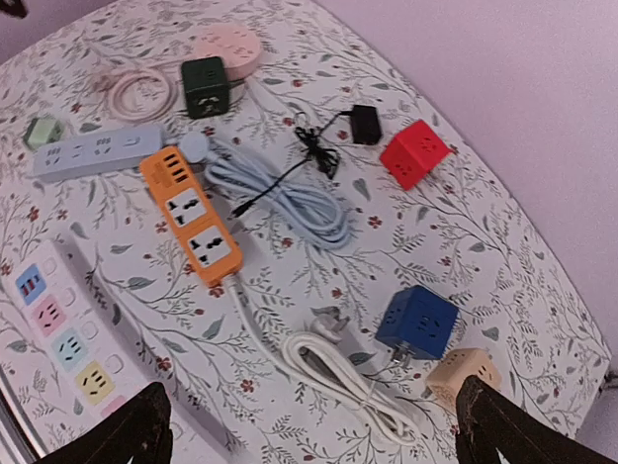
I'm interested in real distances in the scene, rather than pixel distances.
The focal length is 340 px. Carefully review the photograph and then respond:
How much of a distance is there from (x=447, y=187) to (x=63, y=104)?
22.31 inches

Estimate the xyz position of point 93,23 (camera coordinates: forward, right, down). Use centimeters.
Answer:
(43.3, -38.3, -37.0)

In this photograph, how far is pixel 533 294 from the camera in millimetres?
420

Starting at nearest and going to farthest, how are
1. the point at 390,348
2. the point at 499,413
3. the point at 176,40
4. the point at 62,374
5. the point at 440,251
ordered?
the point at 499,413, the point at 62,374, the point at 390,348, the point at 440,251, the point at 176,40

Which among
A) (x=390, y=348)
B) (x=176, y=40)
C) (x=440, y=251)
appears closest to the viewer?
(x=390, y=348)

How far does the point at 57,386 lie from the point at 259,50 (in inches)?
19.46

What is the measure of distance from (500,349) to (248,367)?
0.322 meters

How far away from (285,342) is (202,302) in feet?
0.313

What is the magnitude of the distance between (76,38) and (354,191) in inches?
21.11

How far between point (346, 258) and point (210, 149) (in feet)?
0.648

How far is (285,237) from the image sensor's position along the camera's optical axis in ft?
1.231

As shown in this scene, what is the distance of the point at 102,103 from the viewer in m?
0.385

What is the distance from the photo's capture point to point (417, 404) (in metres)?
0.338

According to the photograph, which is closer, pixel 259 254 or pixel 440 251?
pixel 259 254

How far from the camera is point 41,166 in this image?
0.313 meters

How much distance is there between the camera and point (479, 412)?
7.8cm

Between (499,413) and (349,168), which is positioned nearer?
(499,413)

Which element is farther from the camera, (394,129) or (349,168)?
(394,129)

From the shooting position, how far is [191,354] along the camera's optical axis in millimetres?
313

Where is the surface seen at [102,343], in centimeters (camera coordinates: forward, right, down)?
(27.0, -19.8, 10.7)

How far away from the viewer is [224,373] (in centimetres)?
31.4

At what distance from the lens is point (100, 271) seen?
319 millimetres

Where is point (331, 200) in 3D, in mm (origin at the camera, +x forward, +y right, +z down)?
(362, 24, -34)
